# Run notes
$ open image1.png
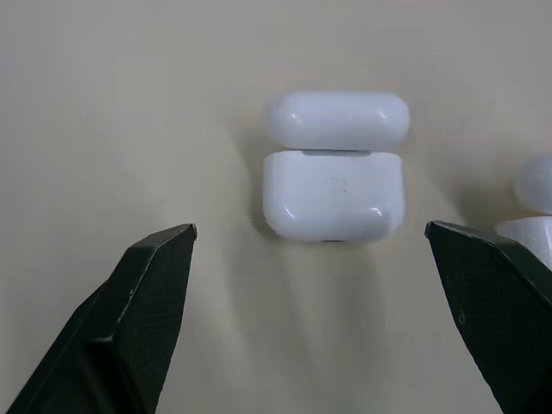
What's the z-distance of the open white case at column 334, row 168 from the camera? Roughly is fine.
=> approx. 118 millimetres
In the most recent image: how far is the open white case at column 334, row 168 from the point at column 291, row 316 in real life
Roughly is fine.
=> approx. 54 millimetres
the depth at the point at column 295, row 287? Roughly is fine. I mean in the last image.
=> approx. 124 millimetres
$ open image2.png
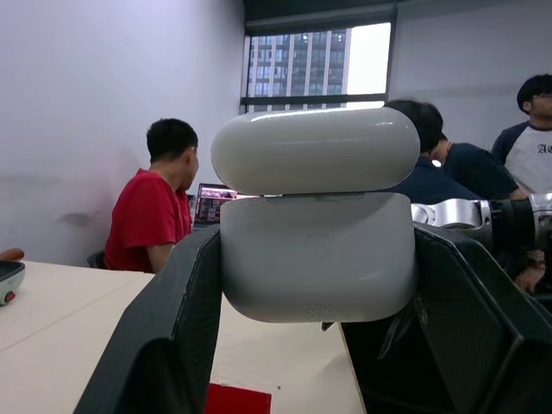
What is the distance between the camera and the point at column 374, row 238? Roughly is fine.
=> approx. 84 millimetres
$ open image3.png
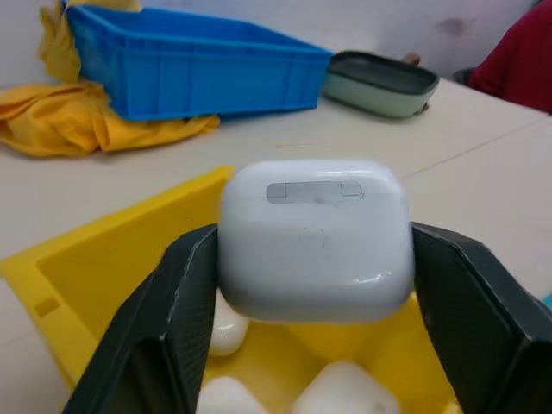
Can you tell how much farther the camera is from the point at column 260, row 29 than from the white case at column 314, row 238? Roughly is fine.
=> approx. 493 millimetres
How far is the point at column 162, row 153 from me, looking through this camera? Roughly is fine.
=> approx. 375 millimetres
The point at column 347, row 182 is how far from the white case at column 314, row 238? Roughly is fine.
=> approx. 18 millimetres
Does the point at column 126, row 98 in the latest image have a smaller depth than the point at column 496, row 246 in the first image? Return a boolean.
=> false
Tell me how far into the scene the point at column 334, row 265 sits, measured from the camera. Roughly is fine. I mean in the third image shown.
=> approx. 80 millimetres
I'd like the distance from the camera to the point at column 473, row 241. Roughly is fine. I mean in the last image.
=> approx. 75 millimetres
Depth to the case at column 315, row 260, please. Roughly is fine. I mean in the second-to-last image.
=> approx. 86 millimetres
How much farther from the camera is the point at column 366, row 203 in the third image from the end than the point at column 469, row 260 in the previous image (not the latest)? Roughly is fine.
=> 46 millimetres
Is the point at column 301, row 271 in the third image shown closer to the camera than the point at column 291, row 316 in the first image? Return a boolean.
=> true
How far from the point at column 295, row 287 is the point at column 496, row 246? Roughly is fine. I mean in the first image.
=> approx. 69 millimetres
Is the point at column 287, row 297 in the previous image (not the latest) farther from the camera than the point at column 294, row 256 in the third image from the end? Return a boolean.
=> false
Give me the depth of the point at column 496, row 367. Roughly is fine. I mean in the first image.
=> approx. 69 millimetres
